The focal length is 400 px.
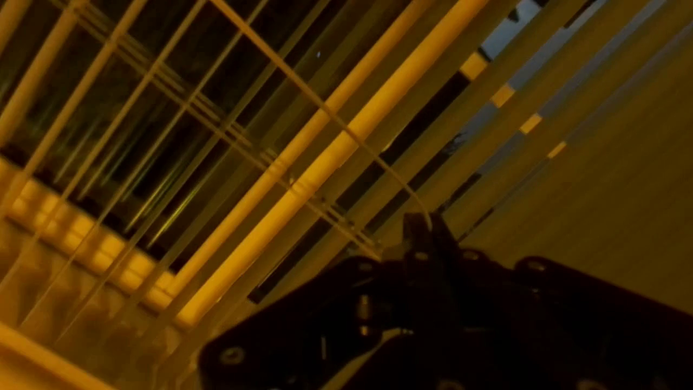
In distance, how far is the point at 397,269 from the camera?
0.127m

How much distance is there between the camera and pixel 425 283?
0.104 meters

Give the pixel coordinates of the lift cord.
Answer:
(346, 129)

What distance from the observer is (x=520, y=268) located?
12.1 cm

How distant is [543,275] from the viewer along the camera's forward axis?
4.50 inches

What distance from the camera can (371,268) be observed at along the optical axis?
4.62 inches
